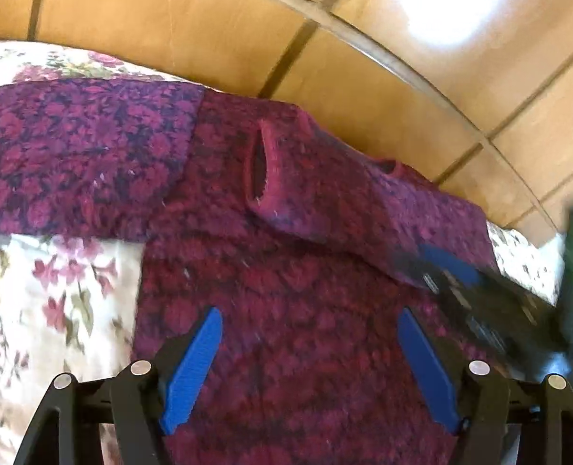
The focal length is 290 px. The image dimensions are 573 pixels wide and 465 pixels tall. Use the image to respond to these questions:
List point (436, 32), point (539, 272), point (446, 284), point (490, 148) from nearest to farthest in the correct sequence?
point (446, 284)
point (436, 32)
point (490, 148)
point (539, 272)

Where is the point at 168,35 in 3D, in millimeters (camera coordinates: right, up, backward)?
(-162, 259, -301)

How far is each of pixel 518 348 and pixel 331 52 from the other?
39.7cm

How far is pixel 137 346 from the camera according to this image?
0.143 m

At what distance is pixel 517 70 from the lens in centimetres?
33.3

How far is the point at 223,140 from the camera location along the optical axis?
0.252 metres

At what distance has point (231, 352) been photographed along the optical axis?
6.29 inches

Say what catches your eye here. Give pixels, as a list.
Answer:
- flowered bedspread (25, 298)

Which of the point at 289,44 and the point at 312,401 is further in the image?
the point at 289,44

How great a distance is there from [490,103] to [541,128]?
19.4 cm

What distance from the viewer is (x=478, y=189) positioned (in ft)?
1.928

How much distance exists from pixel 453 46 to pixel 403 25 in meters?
0.092

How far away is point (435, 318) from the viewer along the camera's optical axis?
0.259 meters

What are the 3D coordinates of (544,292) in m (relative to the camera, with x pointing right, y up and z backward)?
(0.746, -0.177, -0.595)

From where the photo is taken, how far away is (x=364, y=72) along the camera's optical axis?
1.211 ft

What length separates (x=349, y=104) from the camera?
1.360ft

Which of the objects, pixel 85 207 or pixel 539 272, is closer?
pixel 85 207

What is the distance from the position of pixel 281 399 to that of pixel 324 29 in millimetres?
404
